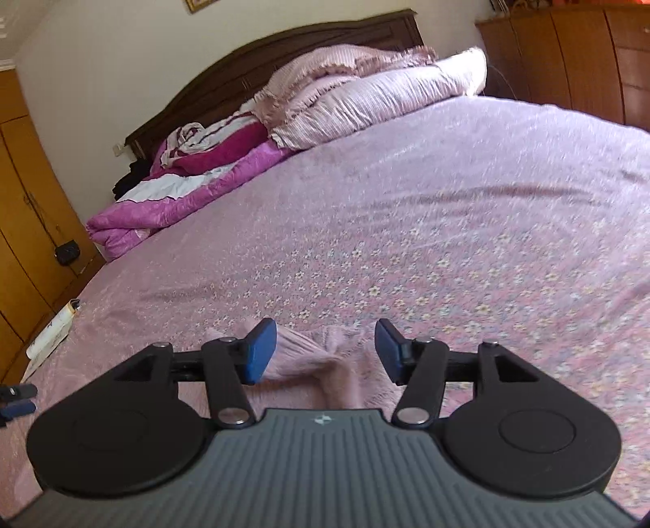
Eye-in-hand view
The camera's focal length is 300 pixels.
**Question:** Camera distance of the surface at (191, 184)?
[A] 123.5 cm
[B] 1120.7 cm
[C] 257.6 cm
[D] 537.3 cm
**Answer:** A

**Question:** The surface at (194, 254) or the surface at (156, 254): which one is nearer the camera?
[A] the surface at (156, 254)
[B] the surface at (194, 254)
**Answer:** B

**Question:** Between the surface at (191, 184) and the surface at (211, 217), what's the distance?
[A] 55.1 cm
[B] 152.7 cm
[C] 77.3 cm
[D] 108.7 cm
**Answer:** A

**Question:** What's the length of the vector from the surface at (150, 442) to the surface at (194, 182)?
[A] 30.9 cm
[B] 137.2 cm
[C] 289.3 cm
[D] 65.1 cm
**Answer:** B

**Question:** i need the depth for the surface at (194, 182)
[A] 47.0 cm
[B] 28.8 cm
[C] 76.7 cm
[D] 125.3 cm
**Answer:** D

